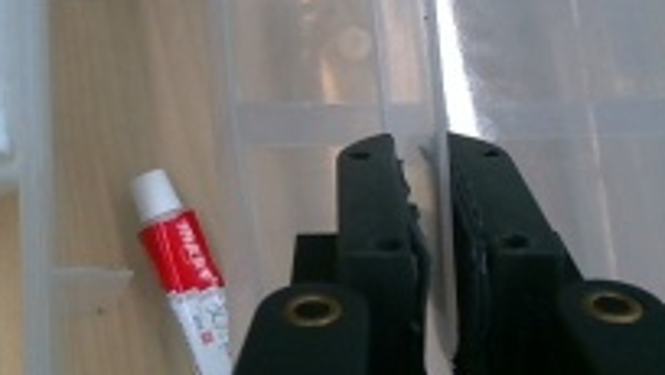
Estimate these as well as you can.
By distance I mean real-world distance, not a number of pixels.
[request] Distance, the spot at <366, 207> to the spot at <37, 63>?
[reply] 0.114 m
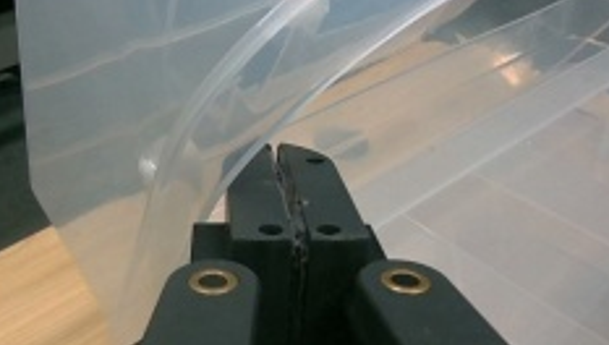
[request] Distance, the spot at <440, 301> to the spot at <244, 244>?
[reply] 0.029 m
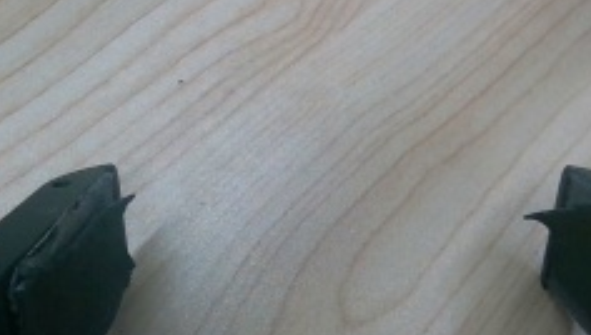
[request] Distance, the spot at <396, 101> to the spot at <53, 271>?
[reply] 0.079 m
